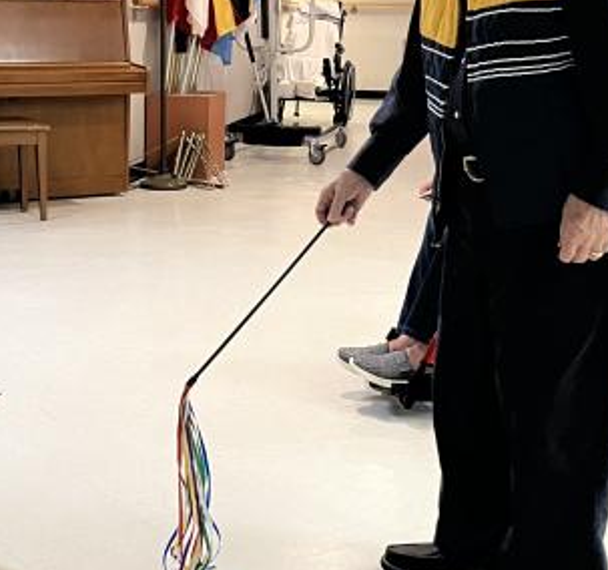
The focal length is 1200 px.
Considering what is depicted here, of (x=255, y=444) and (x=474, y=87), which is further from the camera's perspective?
(x=255, y=444)

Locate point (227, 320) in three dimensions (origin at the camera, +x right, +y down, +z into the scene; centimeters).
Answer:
(-26, 12, 408)

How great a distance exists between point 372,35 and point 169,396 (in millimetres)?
11142

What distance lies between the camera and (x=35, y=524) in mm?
2499

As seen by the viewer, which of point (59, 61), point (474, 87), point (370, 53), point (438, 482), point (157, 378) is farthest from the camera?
point (370, 53)

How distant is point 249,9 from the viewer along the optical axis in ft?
23.4

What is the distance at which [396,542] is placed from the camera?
8.26 ft

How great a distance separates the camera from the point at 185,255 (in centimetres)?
504

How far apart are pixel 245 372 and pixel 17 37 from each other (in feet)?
10.3

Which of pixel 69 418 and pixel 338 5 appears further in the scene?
pixel 338 5

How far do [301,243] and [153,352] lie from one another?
1831 millimetres

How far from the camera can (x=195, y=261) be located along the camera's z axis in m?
4.94

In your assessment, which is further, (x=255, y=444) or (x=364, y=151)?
(x=255, y=444)

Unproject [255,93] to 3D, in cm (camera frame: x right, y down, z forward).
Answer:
(-42, -168, 1043)

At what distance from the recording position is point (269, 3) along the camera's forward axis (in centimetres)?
961

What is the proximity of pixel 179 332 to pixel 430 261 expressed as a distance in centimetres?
118

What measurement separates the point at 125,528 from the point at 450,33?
122 cm

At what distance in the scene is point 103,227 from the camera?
5.59 metres

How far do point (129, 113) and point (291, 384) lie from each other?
339 centimetres

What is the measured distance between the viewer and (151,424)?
3081 millimetres

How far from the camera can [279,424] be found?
3145 mm

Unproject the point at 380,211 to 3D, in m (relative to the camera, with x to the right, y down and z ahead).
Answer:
(0.40, -0.39, 6.31)

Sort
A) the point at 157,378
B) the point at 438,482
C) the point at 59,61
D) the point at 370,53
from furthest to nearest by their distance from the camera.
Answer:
the point at 370,53, the point at 59,61, the point at 157,378, the point at 438,482
